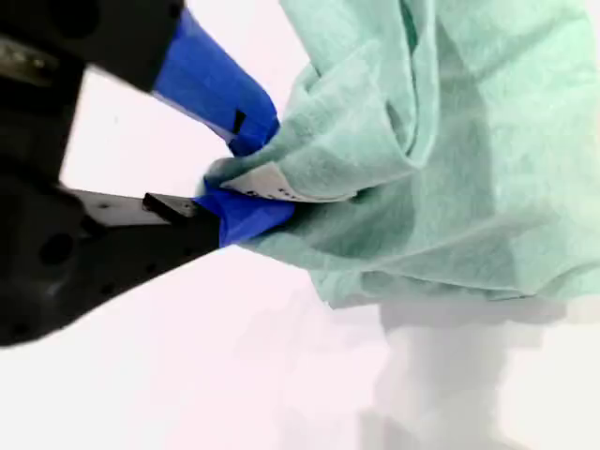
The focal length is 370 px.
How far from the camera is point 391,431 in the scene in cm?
15.1

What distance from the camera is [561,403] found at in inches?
4.81

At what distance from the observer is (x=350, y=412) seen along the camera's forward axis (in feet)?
0.53

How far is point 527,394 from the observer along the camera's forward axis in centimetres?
12.7

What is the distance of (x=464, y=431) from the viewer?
0.449 ft

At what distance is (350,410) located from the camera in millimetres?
161

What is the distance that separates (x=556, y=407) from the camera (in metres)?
0.12

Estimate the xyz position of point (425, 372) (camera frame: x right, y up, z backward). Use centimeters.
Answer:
(4.9, -5.7, -14.7)

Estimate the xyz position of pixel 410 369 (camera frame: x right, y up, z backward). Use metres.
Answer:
(0.044, -0.057, -0.150)

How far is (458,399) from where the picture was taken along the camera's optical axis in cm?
13.9

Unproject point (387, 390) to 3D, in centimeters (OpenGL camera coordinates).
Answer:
(3.5, -6.7, -15.4)

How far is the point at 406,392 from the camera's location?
0.15m

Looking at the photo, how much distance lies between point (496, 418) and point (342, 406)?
0.203 feet
